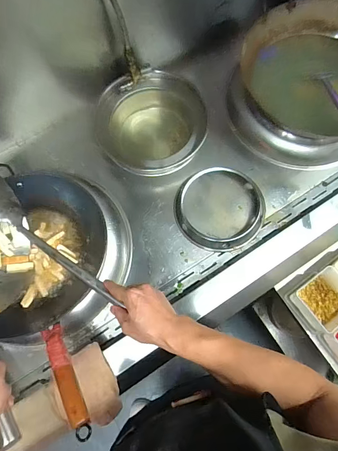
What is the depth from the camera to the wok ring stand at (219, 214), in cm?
85.9
